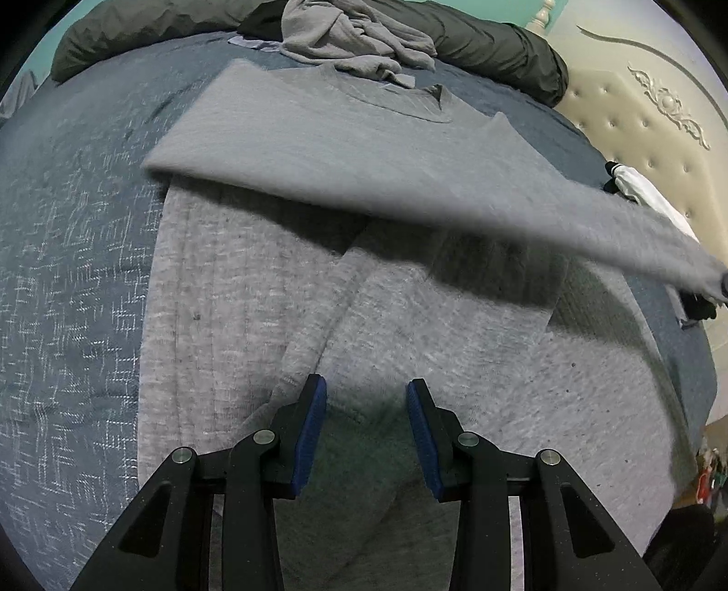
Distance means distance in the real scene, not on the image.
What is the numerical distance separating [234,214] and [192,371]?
8.0cm

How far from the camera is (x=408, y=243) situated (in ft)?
0.480

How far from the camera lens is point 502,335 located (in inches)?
5.54

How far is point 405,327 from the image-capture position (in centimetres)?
12.6

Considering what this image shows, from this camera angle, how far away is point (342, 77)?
0.299 metres

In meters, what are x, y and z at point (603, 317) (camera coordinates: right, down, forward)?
(0.225, 0.017, 0.195)

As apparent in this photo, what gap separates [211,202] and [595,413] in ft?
0.928

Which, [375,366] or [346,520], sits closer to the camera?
[346,520]

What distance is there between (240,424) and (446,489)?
7.5 centimetres

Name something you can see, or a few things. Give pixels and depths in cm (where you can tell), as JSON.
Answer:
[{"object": "dark rolled duvet", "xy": [493, 48]}, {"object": "blue bedspread", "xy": [71, 281]}, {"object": "grey sweater", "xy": [456, 364], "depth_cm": 12.5}]

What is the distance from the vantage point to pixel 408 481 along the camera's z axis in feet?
0.307

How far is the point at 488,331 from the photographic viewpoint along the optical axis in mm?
139

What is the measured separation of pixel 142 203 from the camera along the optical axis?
13.1 centimetres

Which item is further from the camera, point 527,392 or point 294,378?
point 527,392

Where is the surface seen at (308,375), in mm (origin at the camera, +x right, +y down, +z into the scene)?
(-21, 30, 102)

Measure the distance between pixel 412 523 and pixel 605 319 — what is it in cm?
24.4

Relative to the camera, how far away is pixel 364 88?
290 mm
